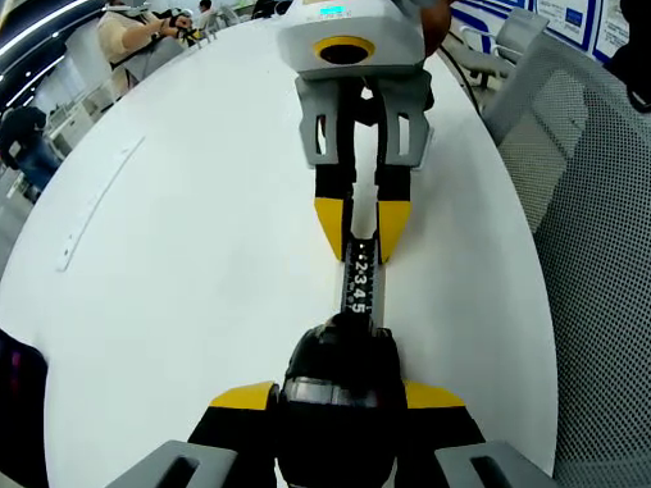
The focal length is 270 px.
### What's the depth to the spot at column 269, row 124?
Roughly 13.3 inches.

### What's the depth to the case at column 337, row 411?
Roughly 3.0 inches.

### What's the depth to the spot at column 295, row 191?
Roughly 10.1 inches.

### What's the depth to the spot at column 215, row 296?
Roughly 8.1 inches.

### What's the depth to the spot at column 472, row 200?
Roughly 8.6 inches.

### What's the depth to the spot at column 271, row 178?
Roughly 10.7 inches.

